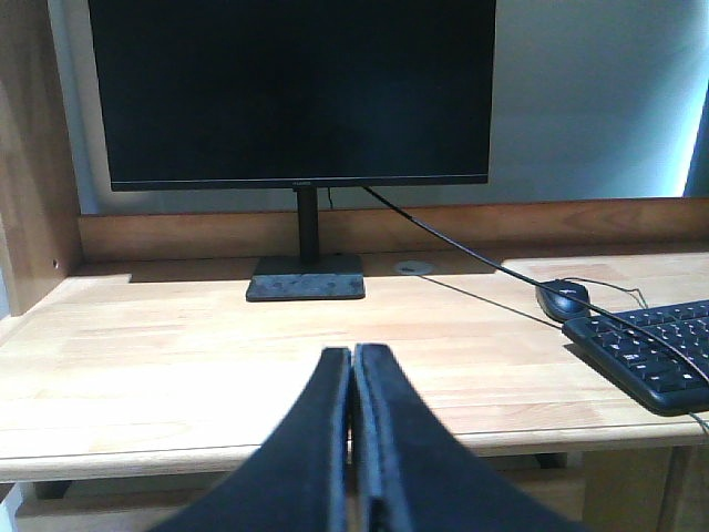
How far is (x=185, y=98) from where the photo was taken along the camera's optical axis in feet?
2.534

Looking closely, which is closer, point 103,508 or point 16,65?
point 103,508

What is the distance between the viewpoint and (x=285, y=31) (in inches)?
29.90

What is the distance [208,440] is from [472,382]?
27.1cm

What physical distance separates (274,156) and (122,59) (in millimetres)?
240

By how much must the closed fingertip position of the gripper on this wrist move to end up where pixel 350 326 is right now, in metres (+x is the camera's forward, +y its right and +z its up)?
(0.591, -0.007, -0.074)

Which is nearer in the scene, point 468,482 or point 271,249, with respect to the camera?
point 468,482

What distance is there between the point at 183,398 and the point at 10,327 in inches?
12.24

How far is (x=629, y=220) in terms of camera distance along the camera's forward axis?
1031mm

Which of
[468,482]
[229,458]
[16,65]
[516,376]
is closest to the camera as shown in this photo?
[468,482]

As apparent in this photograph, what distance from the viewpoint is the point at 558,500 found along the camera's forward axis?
1.743 feet

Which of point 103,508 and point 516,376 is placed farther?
point 516,376

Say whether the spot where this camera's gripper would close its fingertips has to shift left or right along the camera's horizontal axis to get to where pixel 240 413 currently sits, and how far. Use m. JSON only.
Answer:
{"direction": "left", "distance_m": 0.111}

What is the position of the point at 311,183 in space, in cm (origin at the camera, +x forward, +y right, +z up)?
(82.8, -6.7, 9.7)

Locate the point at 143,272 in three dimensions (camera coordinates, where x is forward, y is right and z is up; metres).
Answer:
(0.894, -0.348, -0.041)

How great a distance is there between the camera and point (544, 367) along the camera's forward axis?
0.610 m

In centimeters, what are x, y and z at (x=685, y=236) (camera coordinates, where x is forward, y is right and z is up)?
(105.1, 62.7, 1.9)

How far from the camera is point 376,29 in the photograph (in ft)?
2.522

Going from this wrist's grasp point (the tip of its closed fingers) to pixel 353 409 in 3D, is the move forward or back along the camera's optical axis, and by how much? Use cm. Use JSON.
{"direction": "back", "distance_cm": 2.5}

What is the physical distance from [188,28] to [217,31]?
3.8 centimetres

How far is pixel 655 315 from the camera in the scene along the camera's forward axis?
0.653 meters

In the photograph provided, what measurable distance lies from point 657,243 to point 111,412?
965mm

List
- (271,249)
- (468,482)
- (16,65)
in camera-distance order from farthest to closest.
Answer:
(271,249) > (16,65) > (468,482)

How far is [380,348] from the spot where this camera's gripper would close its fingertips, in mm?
14

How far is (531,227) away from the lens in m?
1.019

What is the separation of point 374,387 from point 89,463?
0.470 metres

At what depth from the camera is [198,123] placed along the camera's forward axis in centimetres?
78.4
